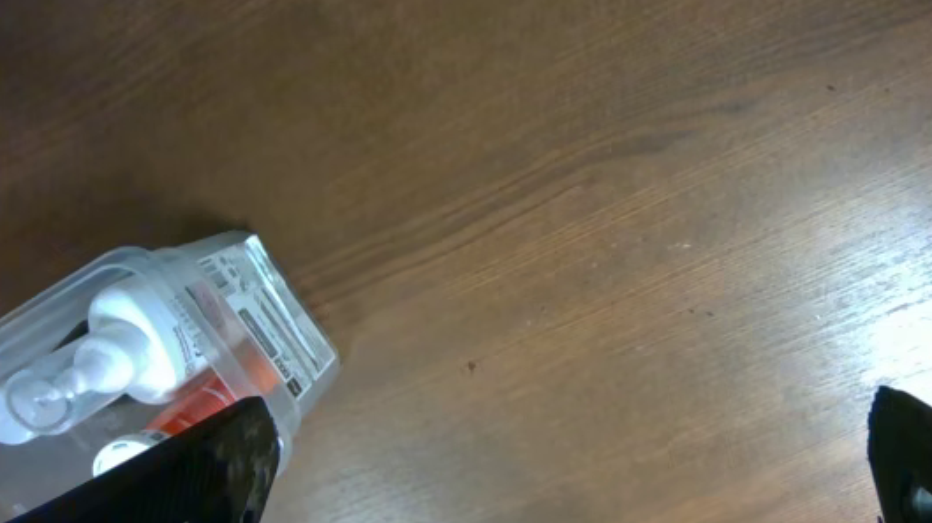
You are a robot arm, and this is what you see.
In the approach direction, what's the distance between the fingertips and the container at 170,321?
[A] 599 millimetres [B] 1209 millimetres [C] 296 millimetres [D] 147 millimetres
D
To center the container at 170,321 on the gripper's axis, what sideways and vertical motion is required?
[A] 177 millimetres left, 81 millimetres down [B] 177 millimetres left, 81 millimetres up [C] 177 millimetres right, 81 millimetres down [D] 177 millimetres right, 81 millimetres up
A
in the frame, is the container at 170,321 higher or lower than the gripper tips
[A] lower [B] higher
B
